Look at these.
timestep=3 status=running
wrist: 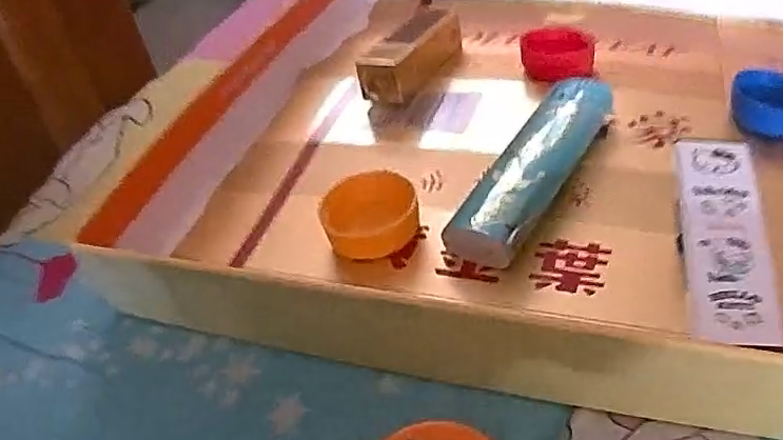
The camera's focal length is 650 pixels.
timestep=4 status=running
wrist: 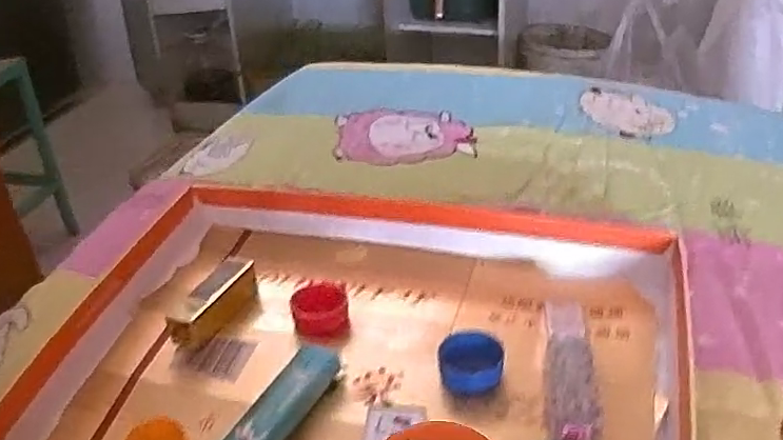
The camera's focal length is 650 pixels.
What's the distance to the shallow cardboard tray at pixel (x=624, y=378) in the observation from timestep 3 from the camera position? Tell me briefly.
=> I'd estimate 13.9 cm.
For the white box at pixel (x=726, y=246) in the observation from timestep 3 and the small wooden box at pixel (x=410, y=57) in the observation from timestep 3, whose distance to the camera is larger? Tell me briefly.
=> That's the small wooden box.
